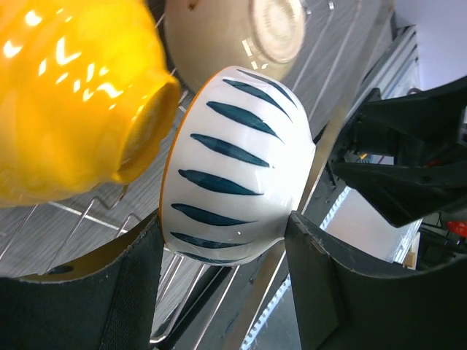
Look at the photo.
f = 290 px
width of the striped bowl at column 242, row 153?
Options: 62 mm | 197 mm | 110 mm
62 mm
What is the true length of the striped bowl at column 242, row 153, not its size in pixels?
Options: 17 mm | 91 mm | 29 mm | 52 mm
91 mm
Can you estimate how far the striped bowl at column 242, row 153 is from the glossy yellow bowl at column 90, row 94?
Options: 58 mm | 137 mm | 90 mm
58 mm
